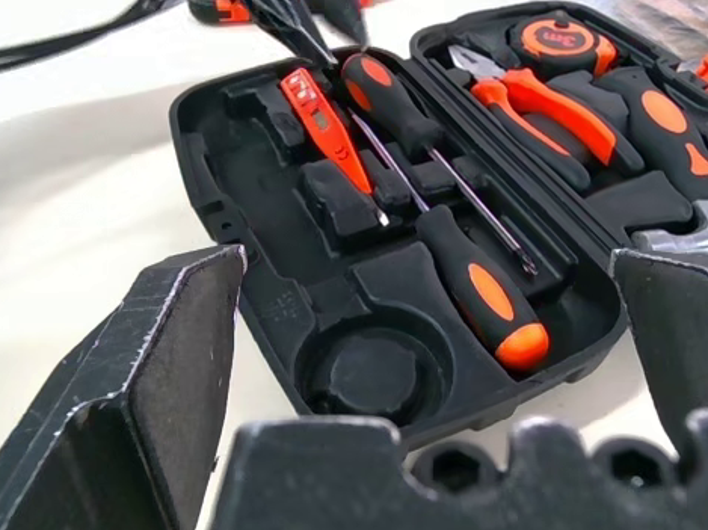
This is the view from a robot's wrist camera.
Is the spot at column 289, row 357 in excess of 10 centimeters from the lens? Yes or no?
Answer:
yes
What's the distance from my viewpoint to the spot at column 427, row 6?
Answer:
About 46.6 centimeters.
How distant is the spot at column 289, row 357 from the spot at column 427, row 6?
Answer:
Approximately 35.0 centimeters.
